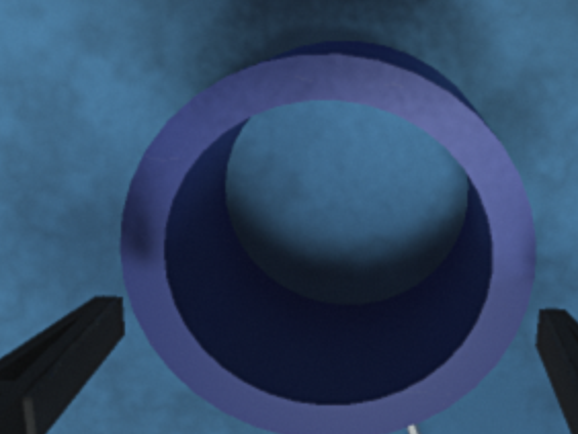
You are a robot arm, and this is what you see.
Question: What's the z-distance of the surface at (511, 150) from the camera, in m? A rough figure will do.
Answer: That's 0.16 meters.

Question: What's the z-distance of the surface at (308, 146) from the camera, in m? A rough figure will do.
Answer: That's 0.18 meters.

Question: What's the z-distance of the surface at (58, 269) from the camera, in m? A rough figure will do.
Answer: That's 0.21 meters.

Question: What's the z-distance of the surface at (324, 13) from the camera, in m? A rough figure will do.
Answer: That's 0.16 meters.

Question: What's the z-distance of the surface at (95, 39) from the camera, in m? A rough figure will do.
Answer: That's 0.18 meters.

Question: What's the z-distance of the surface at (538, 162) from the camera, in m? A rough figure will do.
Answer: That's 0.16 meters.

